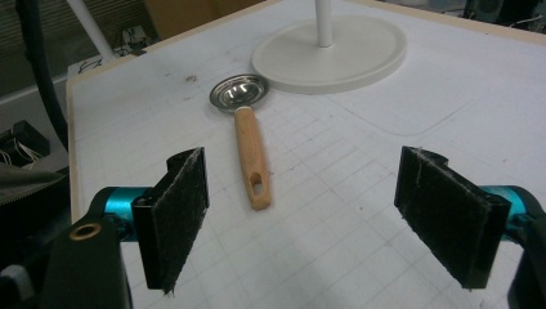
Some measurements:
<question>At what distance from the camera does the spot at <283, 122> appear (inches)? Reply in plain English.</question>
<answer>Roughly 11.7 in.</answer>
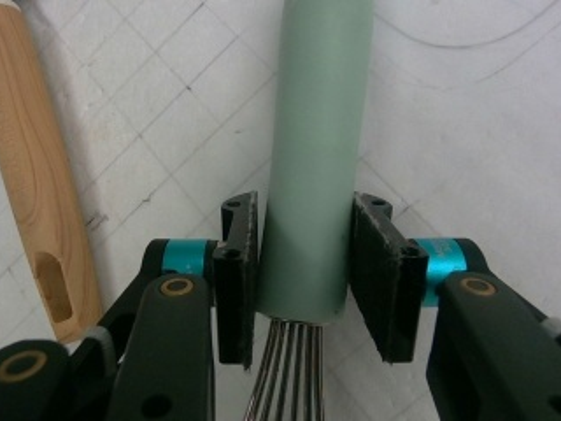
<question>At what distance from the camera does the spot at <155, 193> appear (inches)? Reply in plain English.</question>
<answer>Roughly 5.0 in.</answer>
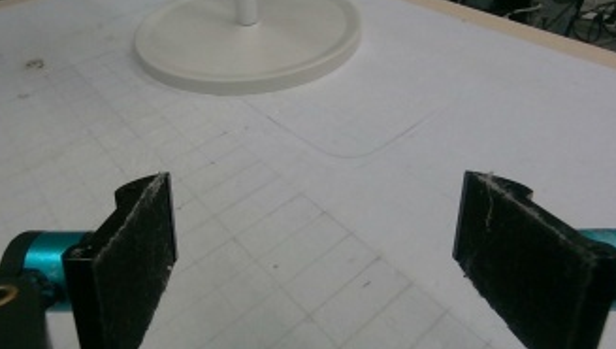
<question>At what distance from the camera does the spot at <396, 332> appear (inches)? Reply in plain English.</question>
<answer>Roughly 7.0 in.</answer>
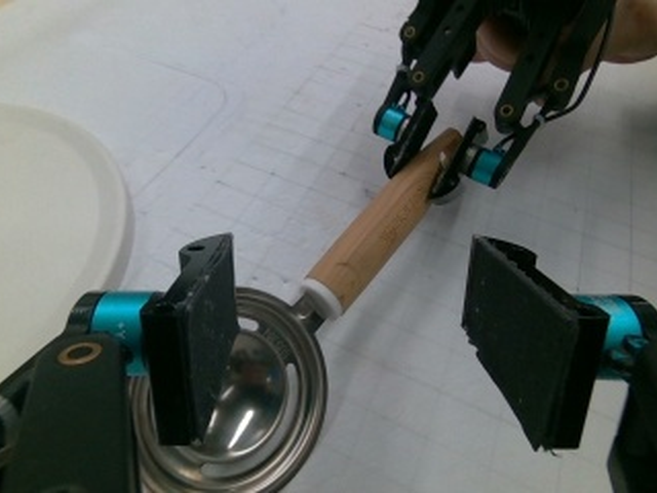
<question>At what distance from the camera does the spot at <633, 465> appear (inches)? Reply in plain English.</question>
<answer>Roughly 2.7 in.</answer>
